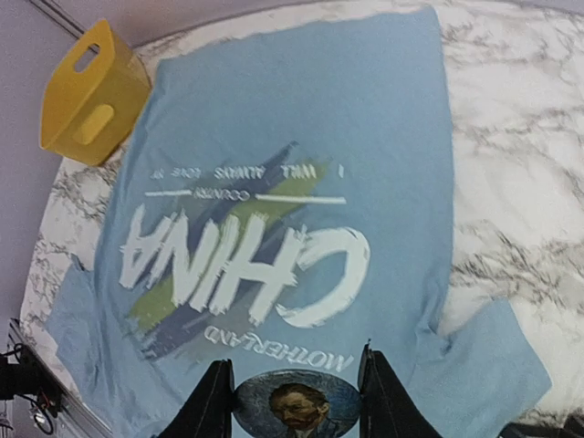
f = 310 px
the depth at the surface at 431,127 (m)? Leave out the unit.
0.288

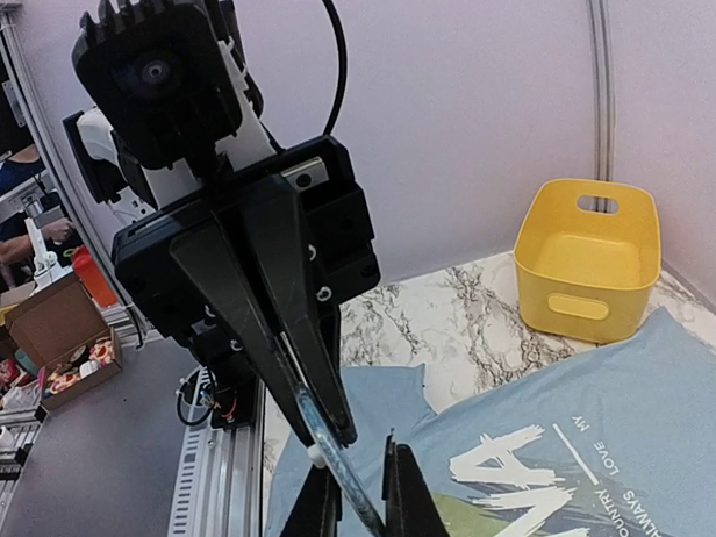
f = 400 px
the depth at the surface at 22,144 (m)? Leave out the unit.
0.602

